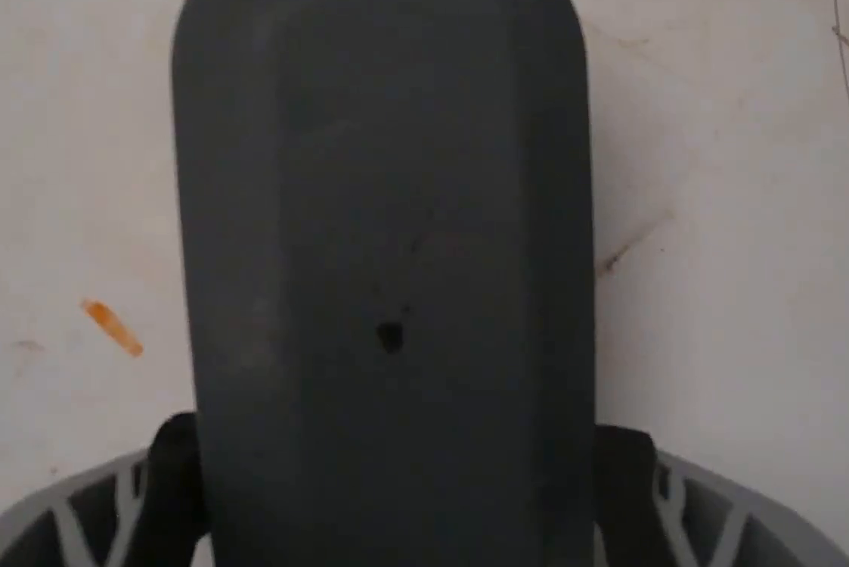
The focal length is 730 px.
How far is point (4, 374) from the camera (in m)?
0.113
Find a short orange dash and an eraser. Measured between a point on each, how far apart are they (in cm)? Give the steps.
Short orange dash: pixel (110, 325), depth ≈ 11.6 cm
Eraser: pixel (384, 241), depth ≈ 9.6 cm
Gap across the image ≈ 4.6 cm
Depth gap = 11.6 − 9.6 = 2.0 cm
Distance = √(gap across the image² + depth gap²) = √(4.6² + 2.0²) = 5.0 cm
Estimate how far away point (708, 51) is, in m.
0.132
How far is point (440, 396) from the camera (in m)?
0.099
